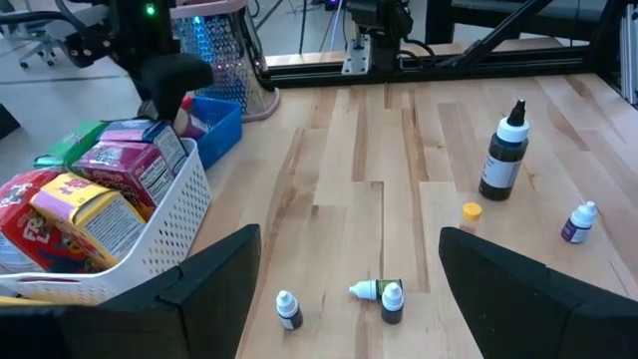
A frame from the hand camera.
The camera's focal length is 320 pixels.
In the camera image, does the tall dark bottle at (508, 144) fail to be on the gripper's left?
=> yes
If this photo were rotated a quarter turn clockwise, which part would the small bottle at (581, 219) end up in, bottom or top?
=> bottom
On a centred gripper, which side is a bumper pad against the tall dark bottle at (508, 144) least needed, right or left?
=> left
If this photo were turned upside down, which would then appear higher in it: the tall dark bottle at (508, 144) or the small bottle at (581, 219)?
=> the small bottle
